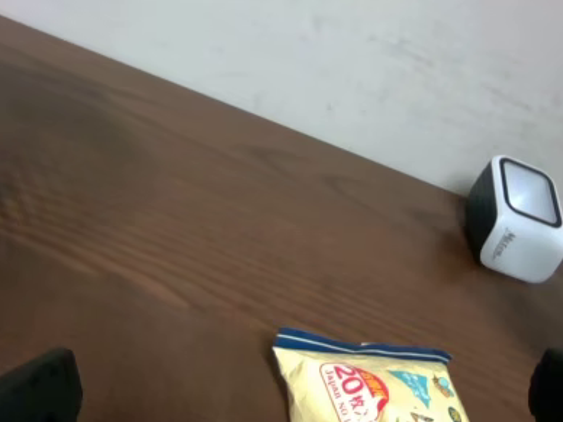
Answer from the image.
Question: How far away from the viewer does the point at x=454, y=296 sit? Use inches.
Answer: 17.2 in.

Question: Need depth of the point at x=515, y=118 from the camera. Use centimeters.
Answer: 57.2 cm.

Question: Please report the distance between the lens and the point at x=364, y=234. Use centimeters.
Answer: 46.9 cm.

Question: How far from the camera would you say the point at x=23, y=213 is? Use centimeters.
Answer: 33.2 cm.

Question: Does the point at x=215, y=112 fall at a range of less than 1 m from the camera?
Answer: Yep.

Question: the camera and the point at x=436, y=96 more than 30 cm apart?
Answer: Yep.

